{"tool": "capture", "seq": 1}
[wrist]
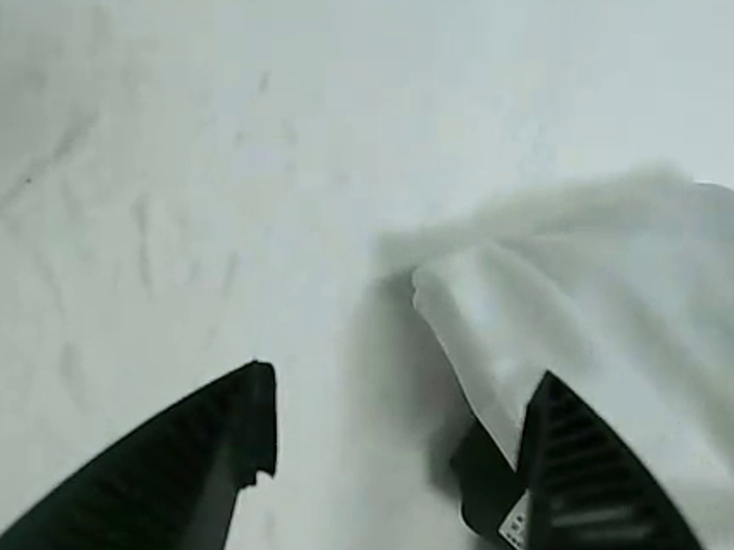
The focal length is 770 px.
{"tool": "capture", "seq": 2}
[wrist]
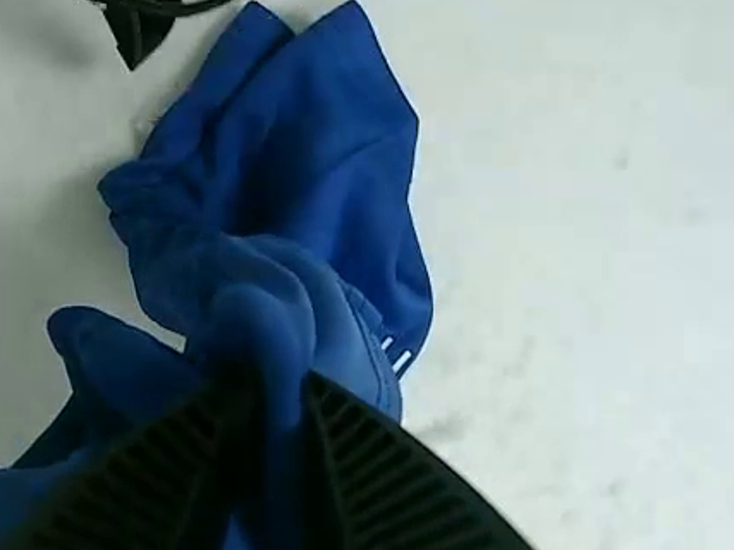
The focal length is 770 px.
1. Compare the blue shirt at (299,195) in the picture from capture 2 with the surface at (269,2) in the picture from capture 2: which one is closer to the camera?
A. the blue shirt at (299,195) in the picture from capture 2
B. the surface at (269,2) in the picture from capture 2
A. the blue shirt at (299,195) in the picture from capture 2
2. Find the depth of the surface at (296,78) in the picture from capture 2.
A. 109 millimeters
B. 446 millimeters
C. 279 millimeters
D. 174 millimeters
C. 279 millimeters
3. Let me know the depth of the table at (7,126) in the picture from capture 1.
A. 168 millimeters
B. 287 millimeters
B. 287 millimeters
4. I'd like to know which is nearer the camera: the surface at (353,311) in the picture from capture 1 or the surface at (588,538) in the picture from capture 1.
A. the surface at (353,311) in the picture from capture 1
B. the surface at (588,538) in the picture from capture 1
B. the surface at (588,538) in the picture from capture 1
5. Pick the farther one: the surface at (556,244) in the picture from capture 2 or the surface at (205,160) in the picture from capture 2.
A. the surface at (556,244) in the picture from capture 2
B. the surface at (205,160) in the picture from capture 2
A. the surface at (556,244) in the picture from capture 2
